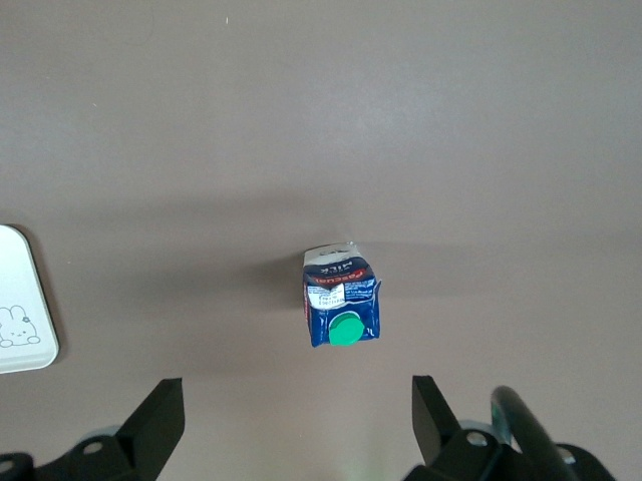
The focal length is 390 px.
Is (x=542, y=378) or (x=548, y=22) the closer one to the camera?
(x=548, y=22)

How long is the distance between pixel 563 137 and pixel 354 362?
43.8 centimetres

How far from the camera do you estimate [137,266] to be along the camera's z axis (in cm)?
55.4

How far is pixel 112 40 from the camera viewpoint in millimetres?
484

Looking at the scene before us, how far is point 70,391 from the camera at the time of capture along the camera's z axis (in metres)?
0.600

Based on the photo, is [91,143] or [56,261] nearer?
[91,143]

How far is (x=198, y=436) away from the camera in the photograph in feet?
2.051

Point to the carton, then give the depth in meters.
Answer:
(340, 299), 0.360 meters

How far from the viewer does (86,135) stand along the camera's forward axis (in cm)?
51.0

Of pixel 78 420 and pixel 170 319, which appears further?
pixel 78 420

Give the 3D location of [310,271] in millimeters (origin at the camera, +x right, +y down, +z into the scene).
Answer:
(-14, 32, 430)

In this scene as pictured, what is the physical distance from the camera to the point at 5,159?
0.515 m

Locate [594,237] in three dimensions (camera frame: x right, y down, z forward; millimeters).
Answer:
(395, -6, 561)

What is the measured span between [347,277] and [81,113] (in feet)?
1.348

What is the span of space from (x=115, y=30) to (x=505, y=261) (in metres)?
0.608

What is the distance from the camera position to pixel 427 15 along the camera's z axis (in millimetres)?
485

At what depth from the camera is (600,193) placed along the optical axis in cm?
54.5

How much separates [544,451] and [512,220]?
508 mm
